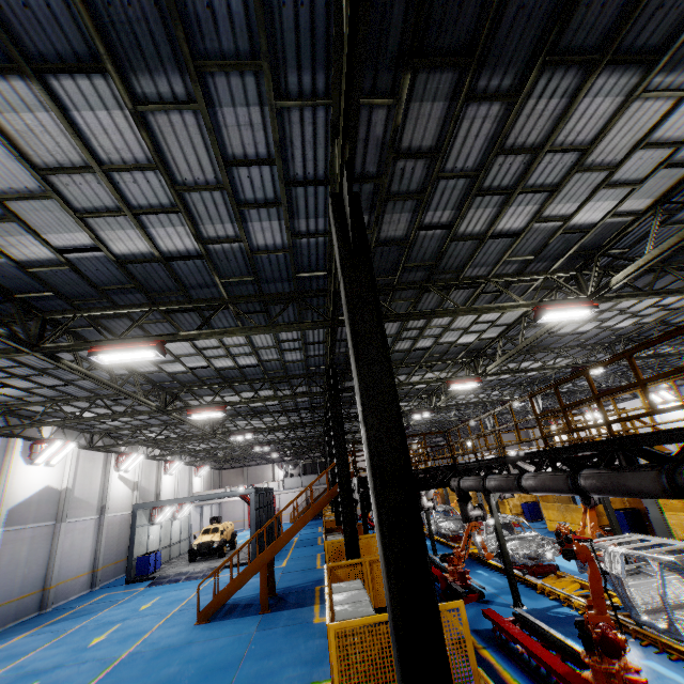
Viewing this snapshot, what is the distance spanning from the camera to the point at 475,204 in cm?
735

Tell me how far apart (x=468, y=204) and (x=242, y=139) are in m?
4.64

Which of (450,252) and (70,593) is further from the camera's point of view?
(70,593)

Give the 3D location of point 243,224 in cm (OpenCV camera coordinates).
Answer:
(-203, -241, 704)

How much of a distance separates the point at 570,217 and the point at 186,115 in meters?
8.26

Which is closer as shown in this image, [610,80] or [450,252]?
[610,80]

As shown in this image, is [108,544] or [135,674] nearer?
[135,674]

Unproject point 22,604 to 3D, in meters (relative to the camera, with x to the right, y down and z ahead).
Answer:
(-14.97, 12.31, 16.05)

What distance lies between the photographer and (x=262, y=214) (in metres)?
6.83

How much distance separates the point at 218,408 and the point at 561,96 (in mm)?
15245

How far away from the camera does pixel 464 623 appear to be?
4902 mm

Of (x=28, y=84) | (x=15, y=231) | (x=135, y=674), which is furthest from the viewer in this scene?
(x=135, y=674)

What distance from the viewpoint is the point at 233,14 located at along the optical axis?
3.95 meters

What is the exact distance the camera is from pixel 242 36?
4156 millimetres

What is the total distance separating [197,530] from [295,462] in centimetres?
1299

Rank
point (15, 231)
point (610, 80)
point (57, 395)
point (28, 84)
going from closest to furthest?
1. point (28, 84)
2. point (610, 80)
3. point (15, 231)
4. point (57, 395)

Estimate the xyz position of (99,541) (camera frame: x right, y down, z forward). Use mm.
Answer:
(-15329, 12622, 21656)

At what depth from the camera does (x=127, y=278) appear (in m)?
8.16

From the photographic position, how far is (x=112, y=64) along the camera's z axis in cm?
420

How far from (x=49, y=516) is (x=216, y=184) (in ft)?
70.8

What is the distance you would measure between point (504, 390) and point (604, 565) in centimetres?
1984

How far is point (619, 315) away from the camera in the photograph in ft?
48.5

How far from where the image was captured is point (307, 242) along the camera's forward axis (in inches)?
306
